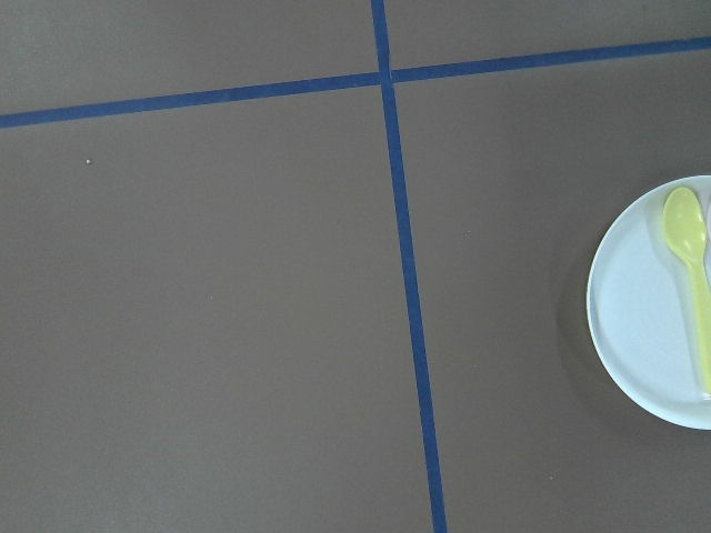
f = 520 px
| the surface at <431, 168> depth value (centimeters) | 39.6 |
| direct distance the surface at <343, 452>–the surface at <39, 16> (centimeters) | 40.8 |
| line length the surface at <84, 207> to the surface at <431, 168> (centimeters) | 26.6 |
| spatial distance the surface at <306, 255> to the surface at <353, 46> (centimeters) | 16.6 |
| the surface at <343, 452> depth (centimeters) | 39.1 |
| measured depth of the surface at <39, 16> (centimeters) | 39.6 |
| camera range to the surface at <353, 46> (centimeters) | 39.7 |
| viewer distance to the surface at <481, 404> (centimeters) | 39.3 |
